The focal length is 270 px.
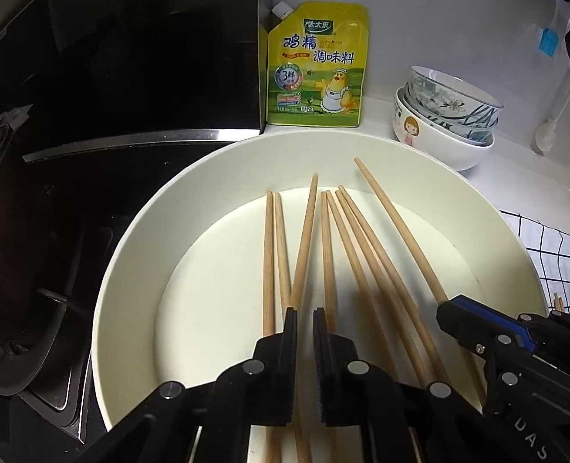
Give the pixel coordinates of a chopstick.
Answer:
(304, 239)

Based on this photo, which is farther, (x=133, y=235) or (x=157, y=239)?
(x=157, y=239)

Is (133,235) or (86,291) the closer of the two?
(133,235)

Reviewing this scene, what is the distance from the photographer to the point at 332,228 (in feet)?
0.700

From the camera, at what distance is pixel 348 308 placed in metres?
0.173

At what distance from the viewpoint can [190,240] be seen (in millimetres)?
198

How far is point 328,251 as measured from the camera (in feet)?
0.644

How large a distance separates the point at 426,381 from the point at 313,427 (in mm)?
79

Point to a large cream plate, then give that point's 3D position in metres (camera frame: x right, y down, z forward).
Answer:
[129, 261], at (-0.095, 0.017, 0.142)

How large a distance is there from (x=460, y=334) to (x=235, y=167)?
184mm

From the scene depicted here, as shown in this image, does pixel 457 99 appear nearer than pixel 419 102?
Yes

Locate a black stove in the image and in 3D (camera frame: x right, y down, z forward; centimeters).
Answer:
[99,199], at (-22.6, -4.2, 26.7)

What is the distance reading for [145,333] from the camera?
0.494 ft

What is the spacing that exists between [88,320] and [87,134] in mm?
323

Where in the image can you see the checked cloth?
(566,261)

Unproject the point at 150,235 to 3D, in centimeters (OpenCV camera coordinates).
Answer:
(-8.8, 0.1, 15.8)

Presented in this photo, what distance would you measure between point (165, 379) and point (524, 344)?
0.206 m

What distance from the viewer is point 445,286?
0.607 feet

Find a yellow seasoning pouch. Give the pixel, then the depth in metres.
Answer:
(317,70), 0.292 metres

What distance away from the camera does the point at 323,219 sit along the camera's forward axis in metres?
0.213

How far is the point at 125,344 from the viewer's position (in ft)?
0.415

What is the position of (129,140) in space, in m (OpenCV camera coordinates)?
(-0.230, -0.136, 0.330)
